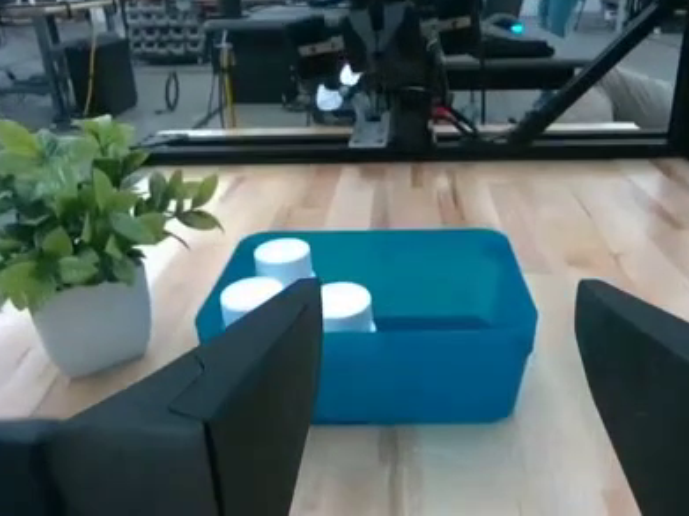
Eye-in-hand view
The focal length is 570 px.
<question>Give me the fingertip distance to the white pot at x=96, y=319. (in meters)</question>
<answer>Something like 0.319 meters.</answer>
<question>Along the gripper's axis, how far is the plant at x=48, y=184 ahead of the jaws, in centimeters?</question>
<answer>The plant at x=48, y=184: 20.3 centimeters.</answer>
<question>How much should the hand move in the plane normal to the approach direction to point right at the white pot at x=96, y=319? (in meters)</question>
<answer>Move the gripper 0.200 meters to the left and 0.132 meters down.</answer>
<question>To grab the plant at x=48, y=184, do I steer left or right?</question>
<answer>Easy: left.</answer>
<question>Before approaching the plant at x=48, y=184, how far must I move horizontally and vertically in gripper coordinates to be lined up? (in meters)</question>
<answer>In the gripper frame, pointing the fingers straight at the plant at x=48, y=184 calls for a shift of 0.206 meters to the left and 0.042 meters down.</answer>
